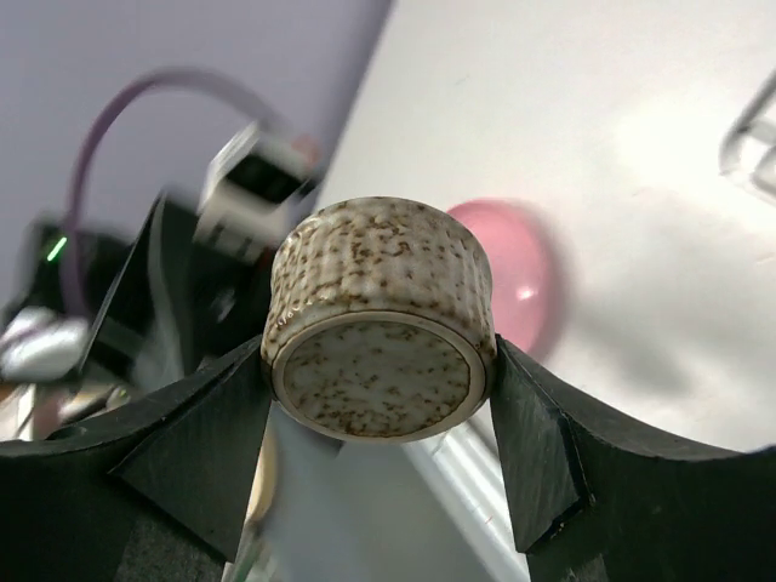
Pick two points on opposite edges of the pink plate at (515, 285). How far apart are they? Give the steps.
Real size ≈ 17.2 cm
Opposite edges: (488, 199), (548, 348)
Size in pixels = sqrt((548 - 488)^2 + (348 - 199)^2) = 161 px
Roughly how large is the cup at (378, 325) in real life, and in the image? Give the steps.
Real size ≈ 7.3 cm
Opposite edges: (378, 197), (378, 440)
Size in pixels = 440 - 197 = 243 px
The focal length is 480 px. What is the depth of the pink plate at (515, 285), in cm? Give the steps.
Depth = focal length * real size / size in pixels = 480 * 17.2 / 161 = 51.3 cm
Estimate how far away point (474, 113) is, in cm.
57.6
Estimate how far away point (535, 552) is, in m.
0.092
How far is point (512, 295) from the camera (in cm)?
49.8
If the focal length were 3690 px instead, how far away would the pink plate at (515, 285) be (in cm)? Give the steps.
Depth = focal length * real size / size in pixels = 3690 * 17.2 / 161 = 394.2 cm
